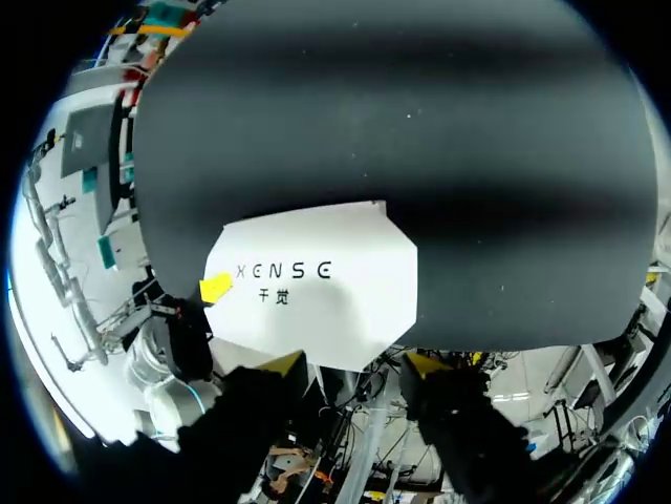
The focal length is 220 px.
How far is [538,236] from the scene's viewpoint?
0.171m

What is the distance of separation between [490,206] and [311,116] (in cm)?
21.3

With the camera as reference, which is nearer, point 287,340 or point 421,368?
point 421,368

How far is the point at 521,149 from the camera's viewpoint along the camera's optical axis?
0.145 meters

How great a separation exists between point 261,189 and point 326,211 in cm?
10.8

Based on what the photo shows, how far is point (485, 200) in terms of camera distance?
0.181 metres

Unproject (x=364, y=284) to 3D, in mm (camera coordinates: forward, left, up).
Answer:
(187, -12, -13)

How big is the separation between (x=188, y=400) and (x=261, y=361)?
1433mm

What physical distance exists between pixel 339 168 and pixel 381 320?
0.159 meters

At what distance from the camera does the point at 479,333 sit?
239mm

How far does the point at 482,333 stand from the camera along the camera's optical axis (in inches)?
9.32

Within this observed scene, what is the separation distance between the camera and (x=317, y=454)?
1040mm

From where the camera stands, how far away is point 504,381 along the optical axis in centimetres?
112.6

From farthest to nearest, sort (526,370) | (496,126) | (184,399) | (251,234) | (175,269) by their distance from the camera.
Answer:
1. (184,399)
2. (526,370)
3. (175,269)
4. (251,234)
5. (496,126)

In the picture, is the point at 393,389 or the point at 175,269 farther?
the point at 393,389

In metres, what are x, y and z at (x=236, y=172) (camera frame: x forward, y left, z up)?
(0.258, 0.161, 0.135)

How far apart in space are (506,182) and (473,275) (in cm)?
10.8

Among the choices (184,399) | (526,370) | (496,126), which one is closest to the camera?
(496,126)

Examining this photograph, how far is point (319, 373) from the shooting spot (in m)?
1.042

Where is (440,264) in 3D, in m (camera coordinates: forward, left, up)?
(0.222, -0.097, 0.005)

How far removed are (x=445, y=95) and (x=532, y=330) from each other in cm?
30.0

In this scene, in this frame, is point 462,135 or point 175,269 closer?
point 462,135

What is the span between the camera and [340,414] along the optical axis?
4.224ft
